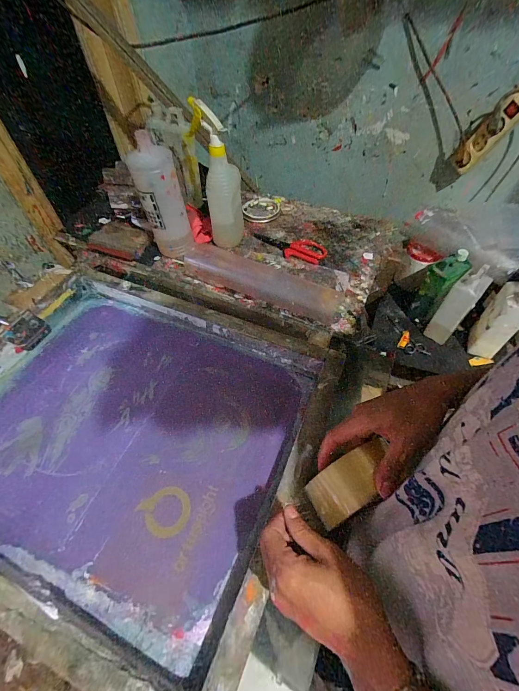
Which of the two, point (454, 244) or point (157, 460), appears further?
point (454, 244)

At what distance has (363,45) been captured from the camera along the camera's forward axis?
743 mm

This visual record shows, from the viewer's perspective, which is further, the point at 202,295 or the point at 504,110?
the point at 504,110

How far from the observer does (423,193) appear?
97.0 cm

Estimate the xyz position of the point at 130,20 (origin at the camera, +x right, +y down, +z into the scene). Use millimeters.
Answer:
(-258, -650, 610)

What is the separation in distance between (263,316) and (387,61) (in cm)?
76.2

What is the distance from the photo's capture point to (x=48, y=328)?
0.580 metres

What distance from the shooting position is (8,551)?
0.374 metres

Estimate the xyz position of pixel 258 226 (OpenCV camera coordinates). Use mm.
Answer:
(-2, -299, 767)

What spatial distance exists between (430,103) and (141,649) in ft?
3.975

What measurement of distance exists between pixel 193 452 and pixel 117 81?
931mm

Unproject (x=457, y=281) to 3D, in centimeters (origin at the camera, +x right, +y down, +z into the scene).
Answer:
(49.6, -16.0, 76.5)

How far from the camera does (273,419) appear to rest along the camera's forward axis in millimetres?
471

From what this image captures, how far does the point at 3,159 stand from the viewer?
2.073 ft

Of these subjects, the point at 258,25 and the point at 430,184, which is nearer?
the point at 258,25

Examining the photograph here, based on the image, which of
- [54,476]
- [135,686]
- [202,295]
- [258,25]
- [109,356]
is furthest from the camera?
[258,25]

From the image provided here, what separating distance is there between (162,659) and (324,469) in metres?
0.256

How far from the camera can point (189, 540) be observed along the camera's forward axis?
38.0cm

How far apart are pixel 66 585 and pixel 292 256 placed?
2.149 feet

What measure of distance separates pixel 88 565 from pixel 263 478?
232 millimetres

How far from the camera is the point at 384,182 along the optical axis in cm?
102.2

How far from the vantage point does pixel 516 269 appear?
75.9cm

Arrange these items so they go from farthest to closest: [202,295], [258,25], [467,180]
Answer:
1. [467,180]
2. [258,25]
3. [202,295]
